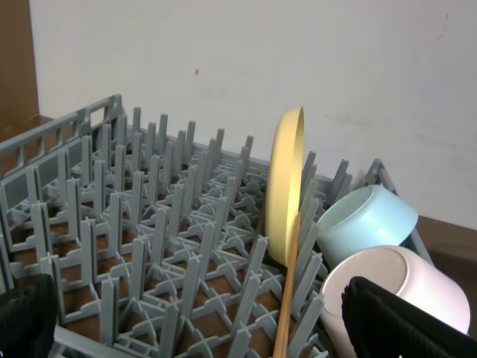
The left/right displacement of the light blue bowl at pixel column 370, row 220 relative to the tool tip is 17.8 cm to the right.
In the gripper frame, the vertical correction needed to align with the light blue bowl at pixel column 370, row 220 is 11.5 cm down.
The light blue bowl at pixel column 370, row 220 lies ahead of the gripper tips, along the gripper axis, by 21.5 cm.
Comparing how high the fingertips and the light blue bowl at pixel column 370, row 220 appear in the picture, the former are lower.
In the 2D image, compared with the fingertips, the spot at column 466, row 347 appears lower.
